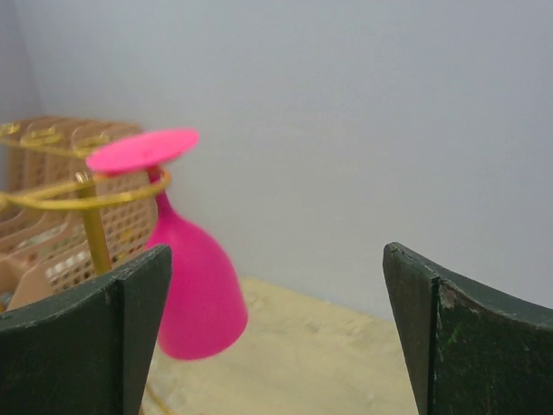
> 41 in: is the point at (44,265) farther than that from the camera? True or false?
false
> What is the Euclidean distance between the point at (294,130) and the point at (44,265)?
about 465 mm
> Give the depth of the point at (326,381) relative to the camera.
about 458 mm
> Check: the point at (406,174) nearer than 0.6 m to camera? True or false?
true
